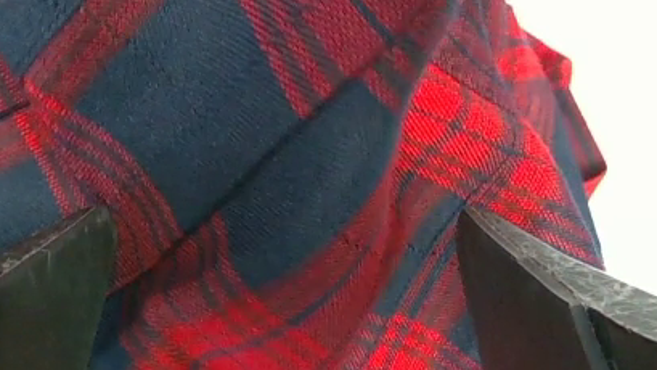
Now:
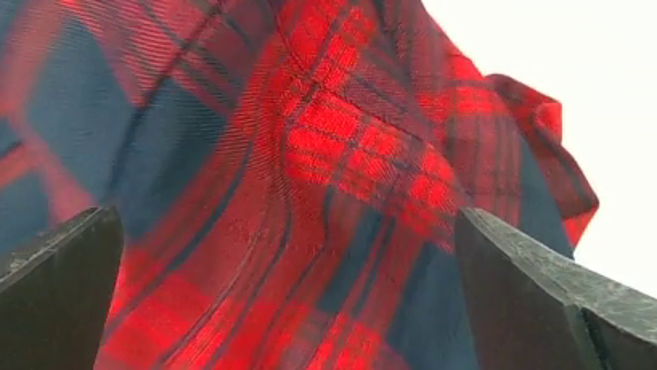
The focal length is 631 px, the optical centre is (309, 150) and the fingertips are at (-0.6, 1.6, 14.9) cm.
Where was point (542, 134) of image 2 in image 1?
[562, 93]
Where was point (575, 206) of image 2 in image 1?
[588, 171]
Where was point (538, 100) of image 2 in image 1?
[554, 58]
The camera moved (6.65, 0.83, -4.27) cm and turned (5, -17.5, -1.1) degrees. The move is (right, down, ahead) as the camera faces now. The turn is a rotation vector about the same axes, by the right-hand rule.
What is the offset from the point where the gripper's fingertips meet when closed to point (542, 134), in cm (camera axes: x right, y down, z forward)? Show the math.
In image 1: (562, 93)
Lens distortion: small
Corrected for the turn = (562, 93) rotated by (-5, 17.5, 1.1) degrees = (825, 151)
Disparity in x = 825 - 542 = 283 px
Pixels from centre = 825 - 309 = 516 px
Depth = (focal length * move right - pixels from centre * move ahead) / disparity = (631 * 6.65 - 516 * (-4.27)) / 283 = (4196.15 - (-2203.32)) / 283 = 6399.47 / 283 = 22.6 cm
Right of the camera = (x - centre x) * depth / focal length = (542 - 309) * 22.6 / 631 = 8.3 cm
Down from the camera = (y - centre y) * depth / focal length = (134 - 150) * 22.6 / 631 = -0.6 cm
From the fingertips = (right, down, depth) - fingertips = (8.3, -0.6, 22.6) - (-0.6, 1.6, 14.9) = (8.9, -2.2, 7.7) cm
Would closing now pinch that exact spot? no
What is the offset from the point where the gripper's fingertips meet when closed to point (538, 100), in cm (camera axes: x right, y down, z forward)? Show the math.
In image 1: (554, 58)
Lens distortion: small
Corrected for the turn = (554, 58) rotated by (-5, 17.5, 1.1) degrees = (813, 109)
Disparity in x = 813 - 538 = 275 px
Pixels from centre = 813 - 309 = 504 px
Depth = (focal length * move right - pixels from centre * move ahead) / disparity = (631 * 6.65 - 504 * (-4.27)) / 275 = (4196.15 - (-2152.08)) / 275 = 6348.23 / 275 = 23.1 cm
Right of the camera = (x - centre x) * depth / focal length = (538 - 309) * 23.1 / 631 = 8.4 cm
Down from the camera = (y - centre y) * depth / focal length = (100 - 150) * 23.1 / 631 = -1.8 cm
From the fingertips = (right, down, depth) - fingertips = (8.4, -1.8, 23.1) - (-0.6, 1.6, 14.9) = (9.0, -3.4, 8.2) cm
Would closing now pinch that exact spot? no
